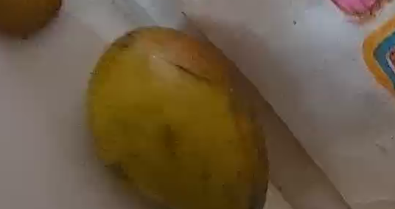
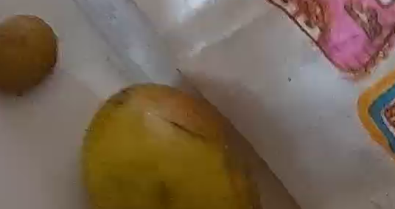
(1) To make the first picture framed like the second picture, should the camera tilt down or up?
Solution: up
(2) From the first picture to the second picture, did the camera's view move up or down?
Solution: up
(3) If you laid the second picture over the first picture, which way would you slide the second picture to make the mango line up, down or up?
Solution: up
